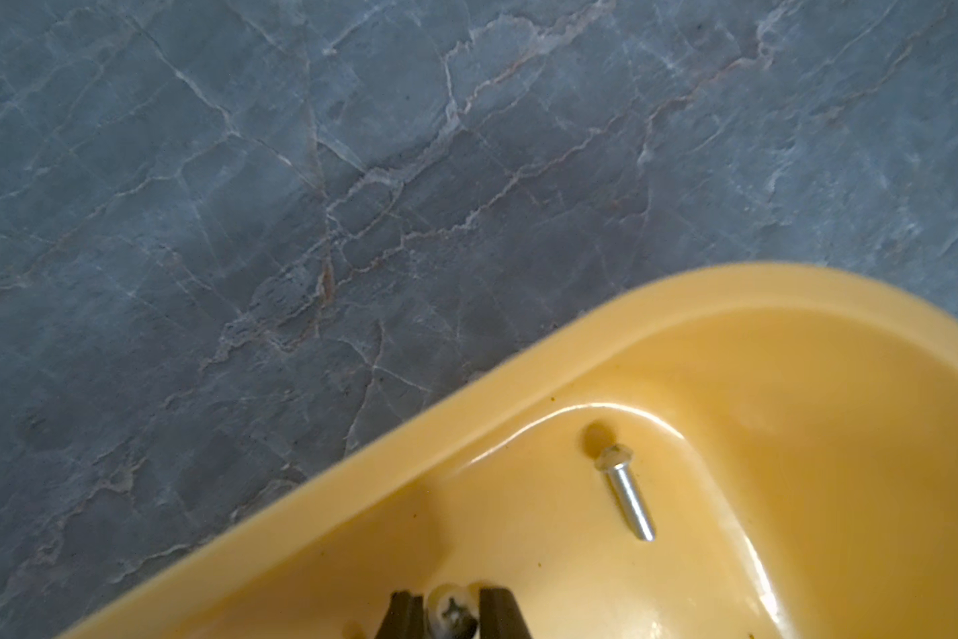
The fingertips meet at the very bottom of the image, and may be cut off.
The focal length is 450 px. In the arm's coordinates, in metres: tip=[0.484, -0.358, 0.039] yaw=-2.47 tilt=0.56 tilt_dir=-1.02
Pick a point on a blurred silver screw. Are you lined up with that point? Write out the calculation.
Blurred silver screw: at (450, 617)
Where the gripper would land: (439, 587)
Gap right in the picture: about 0.002 m
Gap up in the picture: about -0.005 m
Picture right, in the arm's axes = (cos(yaw), sin(yaw)) = (cos(-2.47), sin(-2.47)) = (-0.783, -0.622)
Picture up, in the arm's axes = (-sin(yaw), cos(yaw)) = (0.622, -0.783)
Move = gap right * picture right + gap up * picture up = 0.002 * (-0.783, -0.622) + (-0.005) * (0.622, -0.783) = (-0.005, 0.003) m
Target = tip + move = (0.484, -0.358) + (-0.005, 0.003) = (0.479, -0.355) m
Distance to move = sqrt((-0.005)^2 + 0.003^2) = 0.006 m
Lined up (within 0.02 m)? 0.006 < 0.02, so yes
